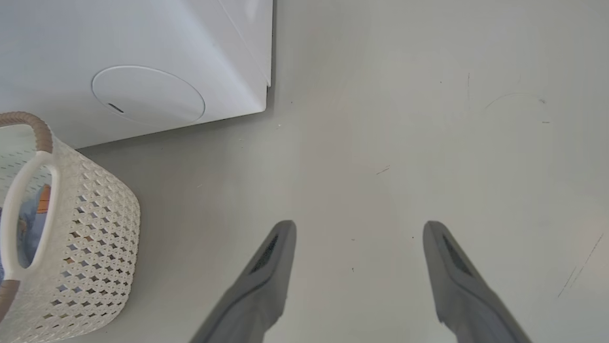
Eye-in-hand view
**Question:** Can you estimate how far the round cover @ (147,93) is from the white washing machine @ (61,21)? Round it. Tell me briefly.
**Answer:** Just about 10 centimeters.

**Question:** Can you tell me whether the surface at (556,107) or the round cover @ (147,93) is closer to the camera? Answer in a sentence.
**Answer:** The surface at (556,107) is nearer the lens.

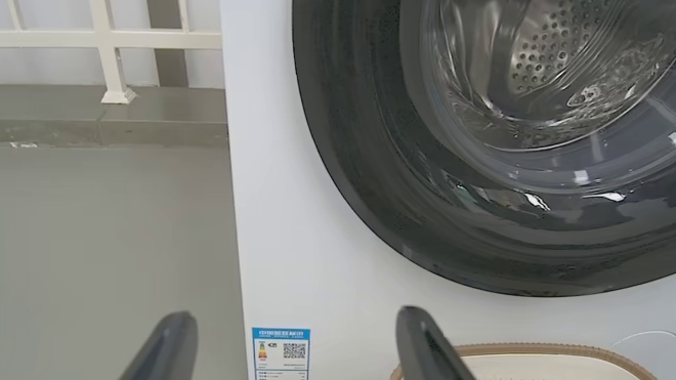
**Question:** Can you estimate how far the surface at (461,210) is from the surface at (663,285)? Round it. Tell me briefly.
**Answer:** Just about 27 centimeters.

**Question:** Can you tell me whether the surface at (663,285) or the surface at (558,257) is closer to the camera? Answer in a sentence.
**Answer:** The surface at (558,257) is nearer the lens.

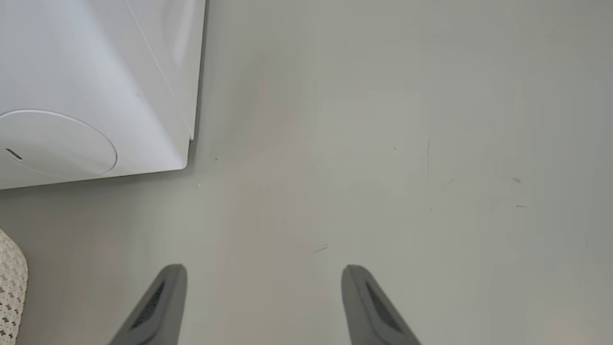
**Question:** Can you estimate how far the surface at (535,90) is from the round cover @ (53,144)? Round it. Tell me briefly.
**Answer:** Just about 43 centimeters.

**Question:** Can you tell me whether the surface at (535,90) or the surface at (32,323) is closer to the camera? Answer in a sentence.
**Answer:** The surface at (32,323) is nearer the lens.

